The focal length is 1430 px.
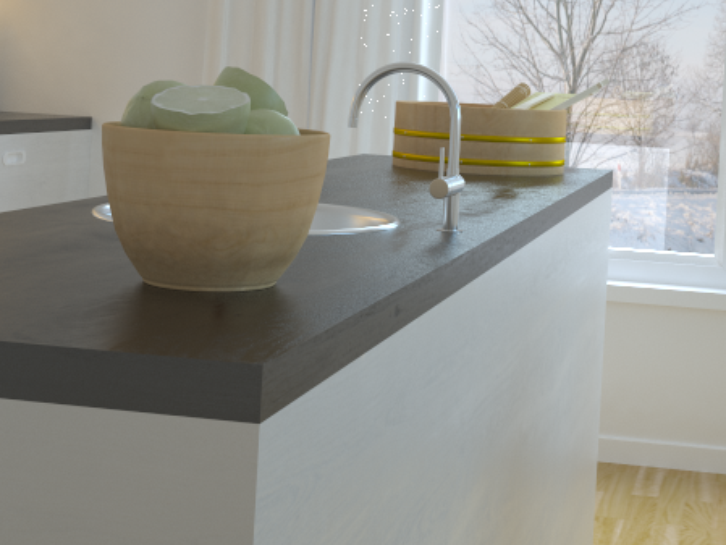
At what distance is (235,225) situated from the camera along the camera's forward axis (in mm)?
1255

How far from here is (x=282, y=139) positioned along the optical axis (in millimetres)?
1250

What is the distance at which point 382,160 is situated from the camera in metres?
3.21

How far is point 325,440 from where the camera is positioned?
3.80ft

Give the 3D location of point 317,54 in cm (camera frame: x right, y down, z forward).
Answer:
(-14, -67, 439)

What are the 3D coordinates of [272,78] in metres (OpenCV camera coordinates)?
(-0.28, -0.60, 4.47)

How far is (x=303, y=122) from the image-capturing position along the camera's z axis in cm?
446

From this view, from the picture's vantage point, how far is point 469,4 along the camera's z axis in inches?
175

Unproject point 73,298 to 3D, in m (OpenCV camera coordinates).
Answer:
(-0.24, 0.02, 1.23)

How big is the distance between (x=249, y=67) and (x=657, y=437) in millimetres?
1695

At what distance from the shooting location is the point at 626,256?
4402 mm

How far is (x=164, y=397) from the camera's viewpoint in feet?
3.33

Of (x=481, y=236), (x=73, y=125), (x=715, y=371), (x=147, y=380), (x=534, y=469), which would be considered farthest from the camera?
(x=73, y=125)

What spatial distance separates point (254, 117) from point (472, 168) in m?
1.67

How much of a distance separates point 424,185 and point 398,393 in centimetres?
123

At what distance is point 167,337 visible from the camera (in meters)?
1.08

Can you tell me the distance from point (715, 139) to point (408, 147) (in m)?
1.62

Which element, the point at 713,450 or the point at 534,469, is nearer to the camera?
the point at 534,469

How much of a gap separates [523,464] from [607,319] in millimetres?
2213

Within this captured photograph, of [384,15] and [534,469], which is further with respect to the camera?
[384,15]

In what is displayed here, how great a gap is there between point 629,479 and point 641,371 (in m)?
0.33

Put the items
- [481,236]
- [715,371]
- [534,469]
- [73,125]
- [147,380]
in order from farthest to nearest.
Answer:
[73,125]
[715,371]
[534,469]
[481,236]
[147,380]

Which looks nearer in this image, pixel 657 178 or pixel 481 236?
pixel 481 236
